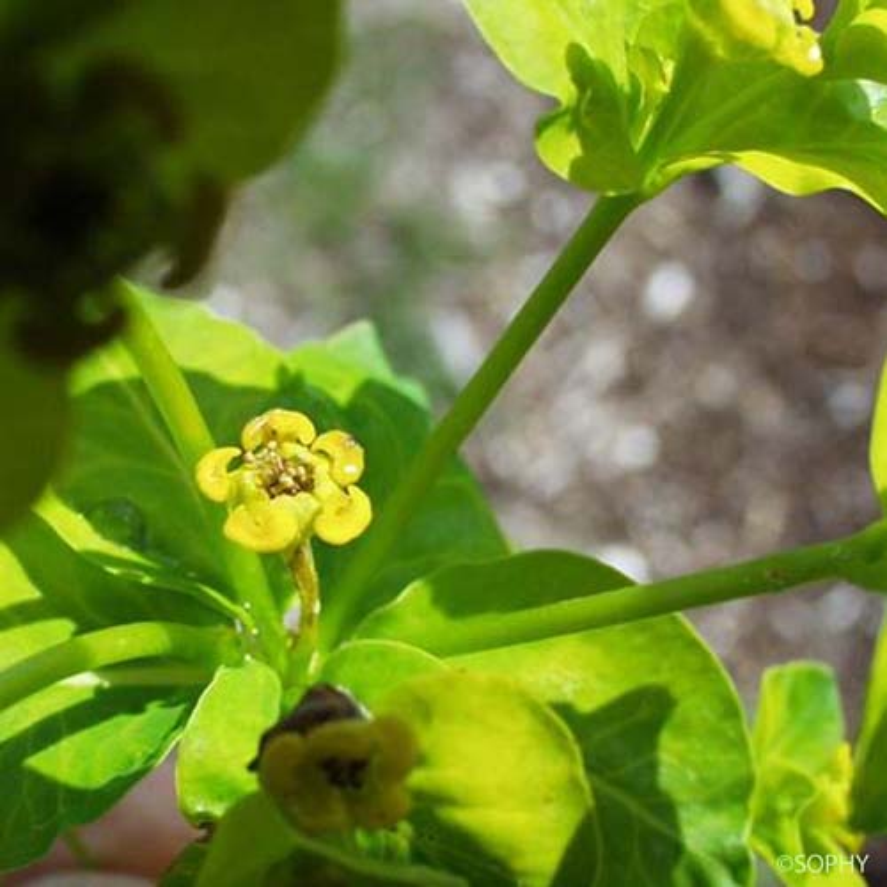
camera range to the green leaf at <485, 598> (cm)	13
